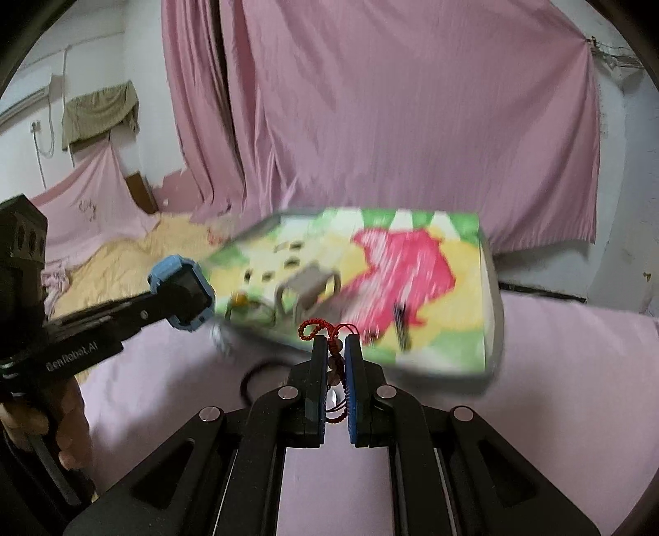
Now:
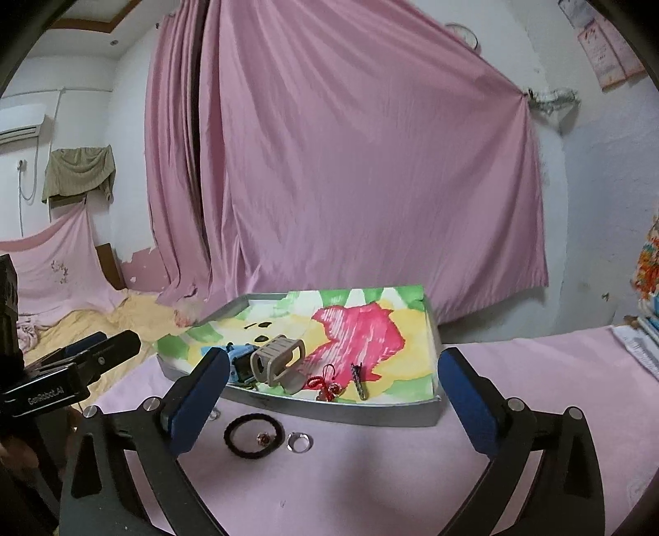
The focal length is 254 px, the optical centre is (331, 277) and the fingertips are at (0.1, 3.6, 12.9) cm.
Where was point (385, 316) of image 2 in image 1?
[435, 246]
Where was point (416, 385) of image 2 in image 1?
[465, 340]
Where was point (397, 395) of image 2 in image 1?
[443, 350]
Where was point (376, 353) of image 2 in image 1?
[422, 290]
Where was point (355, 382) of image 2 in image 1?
[397, 325]
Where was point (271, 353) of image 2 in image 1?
[299, 289]
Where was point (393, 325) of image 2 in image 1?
[443, 259]
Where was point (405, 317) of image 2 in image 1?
[457, 251]
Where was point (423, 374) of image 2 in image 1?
[474, 328]
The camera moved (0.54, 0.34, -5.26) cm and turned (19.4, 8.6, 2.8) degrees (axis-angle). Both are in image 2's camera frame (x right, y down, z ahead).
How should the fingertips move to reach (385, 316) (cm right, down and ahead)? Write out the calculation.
In image 1: (435, 246)
Lens distortion: too large to triangulate
Depth by eye ≈ 37.9 cm
Right of the camera ≈ 8.3 cm
Down from the camera ≈ 5.8 cm
Offset = (right, down, depth) - fingertips = (8.3, 5.8, 37.9) - (0.1, 3.6, 12.9) = (8.2, 2.2, 25.0) cm
Would closing now pinch that exact spot? no
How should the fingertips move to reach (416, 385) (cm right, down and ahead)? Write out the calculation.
In image 1: (465, 340)
Lens distortion: too large to triangulate
Depth by eye ≈ 23.3 cm
Right of the camera ≈ 8.7 cm
Down from the camera ≈ 11.0 cm
Offset = (right, down, depth) - fingertips = (8.7, 11.0, 23.3) - (0.1, 3.6, 12.9) = (8.6, 7.4, 10.4) cm
Would closing now pinch that exact spot? no
